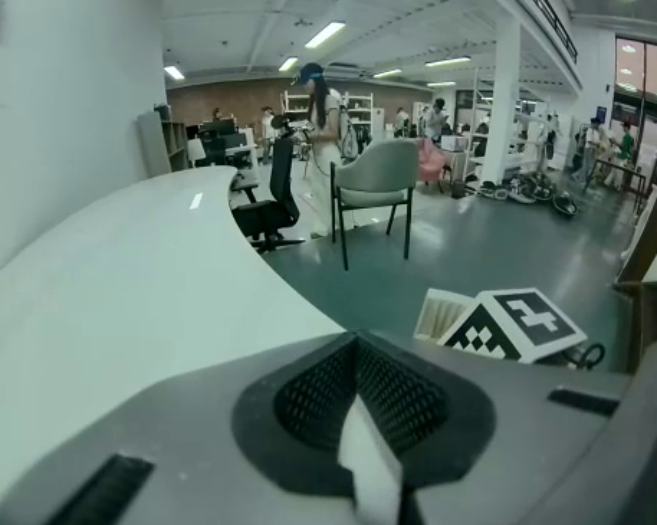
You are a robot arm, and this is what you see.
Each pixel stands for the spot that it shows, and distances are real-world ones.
Operator: So how far is pixel x=377, y=308 from pixel x=462, y=102? A rough figure will do. Tell me briefly.
Robot: Pixel x=377, y=308 and pixel x=462, y=102 sit about 6.2 metres from each other.
Operator: So how far is pixel x=528, y=72 from pixel x=232, y=56? A rough figure will do. Tell me briefly.
Robot: Pixel x=528, y=72 and pixel x=232, y=56 sit about 7.7 metres from each other.
Operator: So how far is pixel x=314, y=294 from pixel x=403, y=192? A rough figure will do. Tell me briefly.
Robot: Pixel x=314, y=294 and pixel x=403, y=192 sit about 0.9 metres from each other.
Operator: From the camera, how far is pixel x=462, y=102? A rough figure will do. Tell me briefly.
Robot: By my estimate, pixel x=462, y=102 is 4.1 metres from the camera.
Operator: Find which of pixel x=314, y=294 and pixel x=391, y=101 lies farther from the camera. Tell me briefly.
Robot: For pixel x=314, y=294 versus pixel x=391, y=101, the deeper object is pixel x=391, y=101.
Operator: Pixel x=377, y=308 or pixel x=232, y=56, which one's closer? Use a full sentence.
Robot: Between pixel x=377, y=308 and pixel x=232, y=56, the nearer to the camera turns out to be pixel x=377, y=308.
Operator: Estimate the camera's range to pixel x=528, y=72. A rough figure will do. Tell me briefly.
Robot: The camera depth at pixel x=528, y=72 is 3.0 metres.
